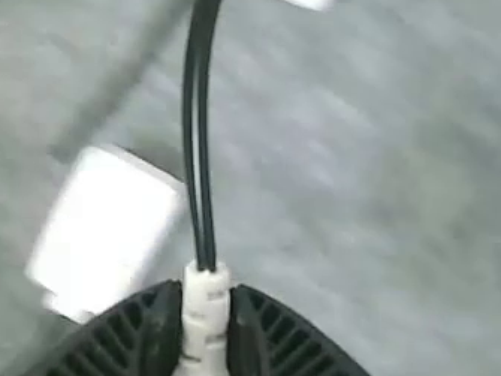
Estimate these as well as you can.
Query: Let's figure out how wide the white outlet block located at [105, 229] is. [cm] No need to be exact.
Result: 4 cm, roughly.
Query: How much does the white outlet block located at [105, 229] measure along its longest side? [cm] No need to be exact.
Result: Looks like 6 cm.
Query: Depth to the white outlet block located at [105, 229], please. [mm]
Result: Roughly 229 mm.
